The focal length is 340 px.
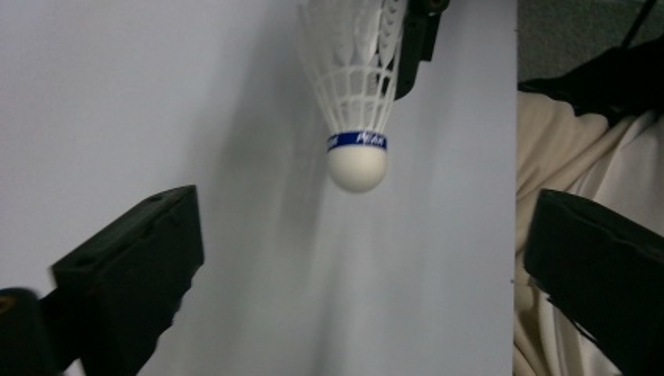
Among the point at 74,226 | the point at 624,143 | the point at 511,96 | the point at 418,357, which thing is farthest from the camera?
the point at 624,143

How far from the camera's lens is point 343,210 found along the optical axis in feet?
0.764

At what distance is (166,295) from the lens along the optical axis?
2.93 inches

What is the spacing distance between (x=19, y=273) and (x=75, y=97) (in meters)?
0.129

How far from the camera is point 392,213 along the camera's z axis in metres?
0.233

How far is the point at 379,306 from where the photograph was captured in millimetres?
215

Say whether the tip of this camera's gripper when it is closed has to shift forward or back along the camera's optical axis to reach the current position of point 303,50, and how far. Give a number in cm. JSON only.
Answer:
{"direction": "forward", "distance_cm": 3.8}

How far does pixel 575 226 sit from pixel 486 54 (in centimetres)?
24.0

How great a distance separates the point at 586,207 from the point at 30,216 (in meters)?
0.304

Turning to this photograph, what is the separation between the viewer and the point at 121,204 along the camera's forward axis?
0.232 metres

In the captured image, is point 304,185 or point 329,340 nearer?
point 329,340

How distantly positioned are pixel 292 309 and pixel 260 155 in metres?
0.107

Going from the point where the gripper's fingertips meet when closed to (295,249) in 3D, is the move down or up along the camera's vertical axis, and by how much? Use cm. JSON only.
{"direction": "down", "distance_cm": 3.3}

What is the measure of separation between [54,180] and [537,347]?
37.4cm

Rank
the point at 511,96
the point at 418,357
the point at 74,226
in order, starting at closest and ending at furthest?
1. the point at 418,357
2. the point at 74,226
3. the point at 511,96

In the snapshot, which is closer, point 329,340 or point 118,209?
point 329,340

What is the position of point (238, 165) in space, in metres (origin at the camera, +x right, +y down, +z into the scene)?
(-0.066, -0.016, 0.241)

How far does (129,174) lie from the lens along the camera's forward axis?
0.239m

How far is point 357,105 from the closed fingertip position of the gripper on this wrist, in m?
0.047

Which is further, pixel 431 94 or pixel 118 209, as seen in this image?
pixel 431 94

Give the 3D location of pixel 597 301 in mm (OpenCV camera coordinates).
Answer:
(55, 24, 70)

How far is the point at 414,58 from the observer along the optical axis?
14.8 cm

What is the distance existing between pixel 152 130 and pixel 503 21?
29.3cm

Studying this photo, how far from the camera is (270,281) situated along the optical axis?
219 mm

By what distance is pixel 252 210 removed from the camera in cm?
23.2

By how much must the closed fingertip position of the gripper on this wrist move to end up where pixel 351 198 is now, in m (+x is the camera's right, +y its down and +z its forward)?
(0.004, -0.001, 0.122)

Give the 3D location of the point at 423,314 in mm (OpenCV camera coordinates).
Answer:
(58, 80, 215)
